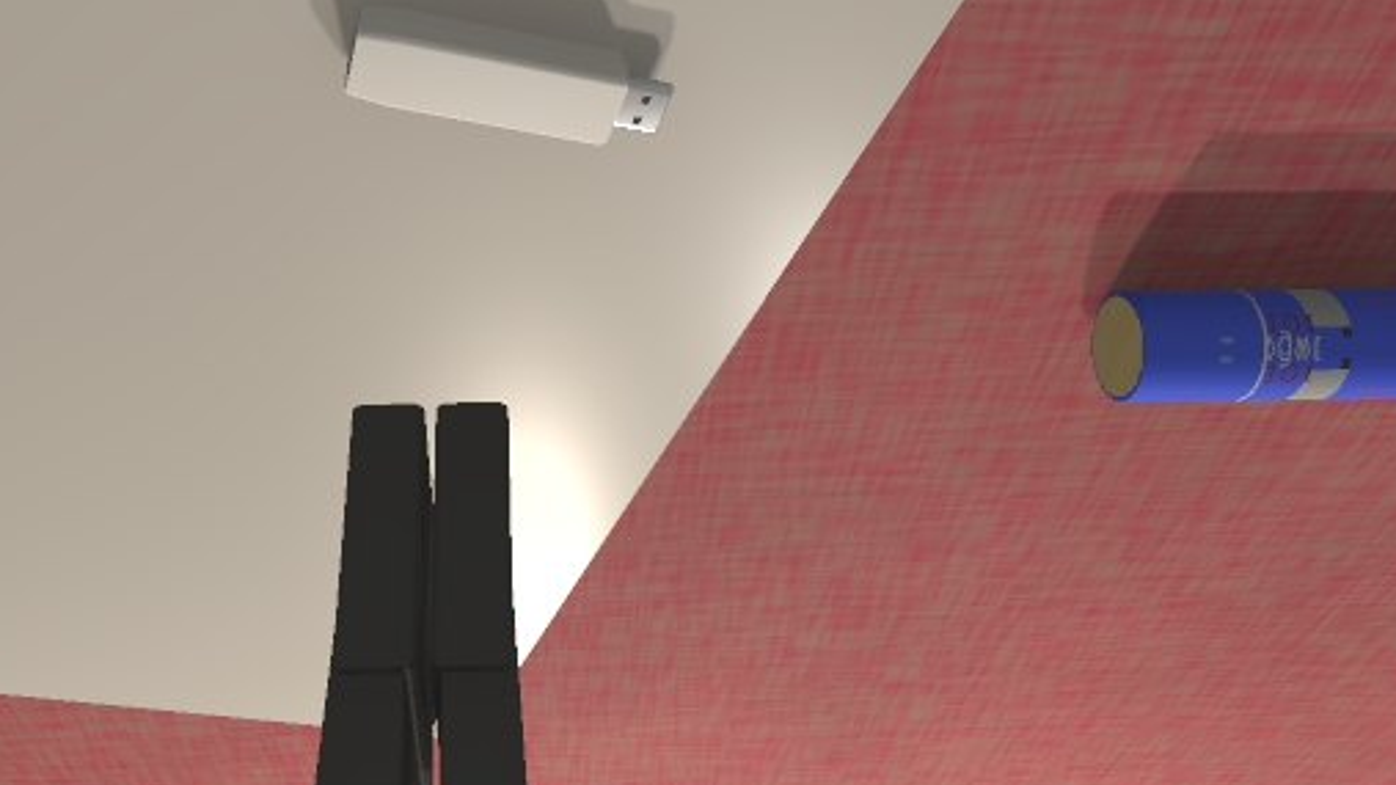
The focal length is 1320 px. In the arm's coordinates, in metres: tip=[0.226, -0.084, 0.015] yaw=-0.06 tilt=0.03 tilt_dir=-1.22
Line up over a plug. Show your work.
Plug: at (499, 75)
Where the gripper would land: (438, 94)
Gap right in the picture ≈ 0.008 m
Gap up in the picture ≈ 0.003 m
Picture right, in the arm's axes = (cos(yaw), sin(yaw)) = (cos(-0.06), sin(-0.06)) = (0.998, -0.060)
Picture up, in the arm's axes = (-sin(yaw), cos(yaw)) = (0.060, 0.998)
Move = gap right × picture right + gap up × picture up = 0.008 × (0.998, -0.060) + 0.003 × (0.060, 0.998) = (0.008, 0.003) m
New position = tip + move = (0.226, -0.084) + (0.008, 0.003) = (0.234, -0.081) m
Distance to move = √(0.008² + 0.003²) = 0.009 m
Lined up already (within 0.02 m)? 0.009 < 0.02, so yes
